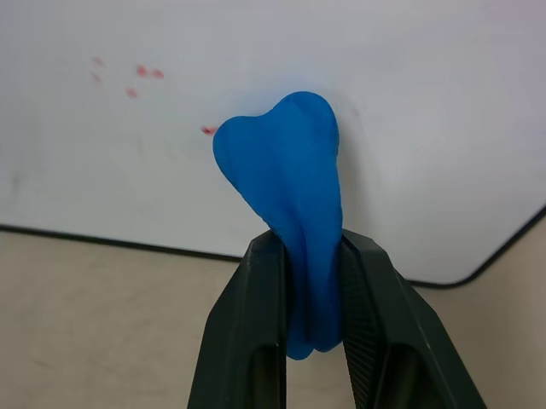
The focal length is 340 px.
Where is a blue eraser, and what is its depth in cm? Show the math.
Pixel: (277, 155)
Opposite edges: (266, 113), (340, 314)
Size in the image = sqrt((340 - 266)^2 + (314 - 113)^2) = 214 px
Physical size ≈ 5.6 cm
Depth = focal length * physical size / size in the image = 340 * 5.6 / 214 = 8.9 cm
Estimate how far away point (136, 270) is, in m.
0.145
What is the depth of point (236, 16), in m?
0.083
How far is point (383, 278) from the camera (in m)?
0.069
